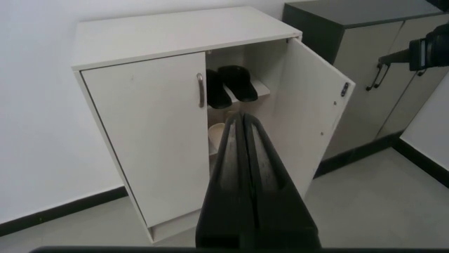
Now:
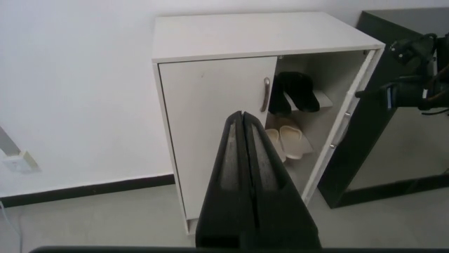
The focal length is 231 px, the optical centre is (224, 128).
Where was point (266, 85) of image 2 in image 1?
[200, 81]
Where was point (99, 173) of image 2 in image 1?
[44, 198]
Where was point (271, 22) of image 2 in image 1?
[199, 19]
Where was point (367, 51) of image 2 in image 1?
[289, 39]
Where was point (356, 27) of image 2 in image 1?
[279, 18]
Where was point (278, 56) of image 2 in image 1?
[206, 51]
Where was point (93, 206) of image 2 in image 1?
[42, 235]
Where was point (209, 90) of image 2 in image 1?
[142, 92]
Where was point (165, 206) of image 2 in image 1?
[125, 218]
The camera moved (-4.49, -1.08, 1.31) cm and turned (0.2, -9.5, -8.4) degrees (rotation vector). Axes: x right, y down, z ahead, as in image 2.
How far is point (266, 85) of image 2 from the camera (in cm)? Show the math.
In image 1: (200, 81)
Lens distortion: small
Without the rotation = (200, 81) rotated by (-0.2, 9.5, 8.4) degrees = (245, 82)
Shift in x = 245 − 266 = -21 px
Pixels from centre = 245 − 224 = 21 px
Depth = (focal length × move right − pixels from centre × move ahead) / shift = (231 × (-4.49) − 21 × 1.31) / (-21) = (-1037.19 − 27.51) / (-21) = -1064.7 / (-21) = 50.7 cm
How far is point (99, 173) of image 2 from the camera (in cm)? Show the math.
In image 1: (44, 198)
Lens distortion: small
Without the rotation = (44, 198) rotated by (-0.2, 9.5, 8.4) degrees = (92, 170)
Shift in x = 92 − 99 = -7 px, too small to triangulate
Depth by eye ≈ 98.5 cm
